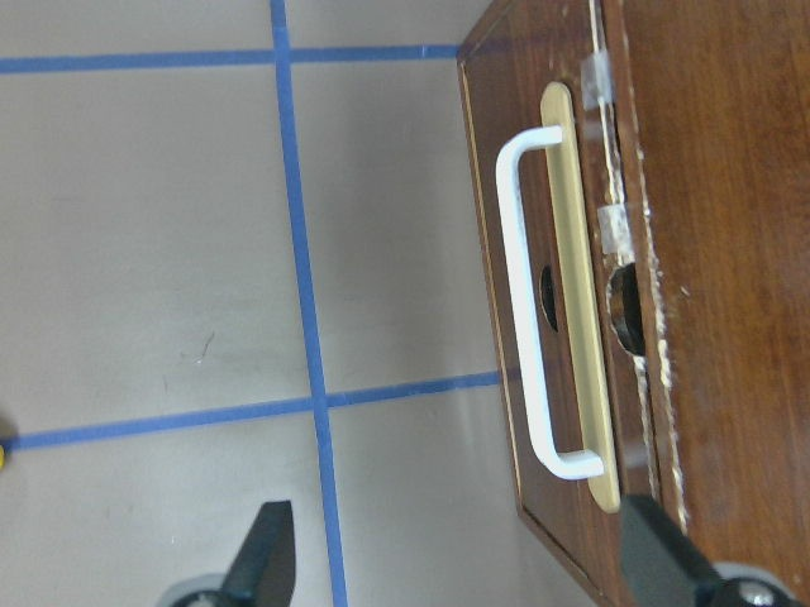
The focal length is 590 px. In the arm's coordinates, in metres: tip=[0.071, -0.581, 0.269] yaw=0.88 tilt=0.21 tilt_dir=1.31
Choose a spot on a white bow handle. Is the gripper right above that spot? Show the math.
White bow handle: pixel (522, 318)
Where the gripper would land: (359, 377)
Error right in the picture ≈ 0.065 m
Error up in the picture ≈ 0.047 m
Picture right, in the arm's axes = (cos(yaw), sin(yaw)) = (cos(0.88), sin(0.88)) = (0.637, 0.771)
Picture up, in the arm's axes = (-sin(yaw), cos(yaw)) = (-0.771, 0.637)
Move = error right × picture right + error up × picture up = 0.065 × (0.637, 0.771) + 0.047 × (-0.771, 0.637) = (0.005, 0.080) m
New position = tip + move = (0.071, -0.581) + (0.005, 0.080) = (0.076, -0.501) m
Distance to move = √(0.005² + 0.080²) = 0.080 m
Lined up (within 0.02 m)? 0.080 ≥ 0.02, so no
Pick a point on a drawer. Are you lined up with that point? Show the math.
Drawer: pixel (487, 152)
Where the gripper would land: (359, 377)
Error right in the picture ≈ 0.085 m
Error up in the picture ≈ 0.152 m
Picture right, in the arm's axes = (cos(yaw), sin(yaw)) = (cos(0.88), sin(0.88)) = (0.637, 0.771)
Picture up, in the arm's axes = (-sin(yaw), cos(yaw)) = (-0.771, 0.637)
Move = error right × picture right + error up × picture up = 0.085 × (0.637, 0.771) + 0.152 × (-0.771, 0.637) = (-0.063, 0.162) m
New position = tip + move = (0.071, -0.581) + (-0.063, 0.162) = (0.008, -0.419) m
Distance to move = √((-0.063)² + 0.162²) = 0.174 m
Lined up (within 0.02 m)? 0.174 ≥ 0.02, so no
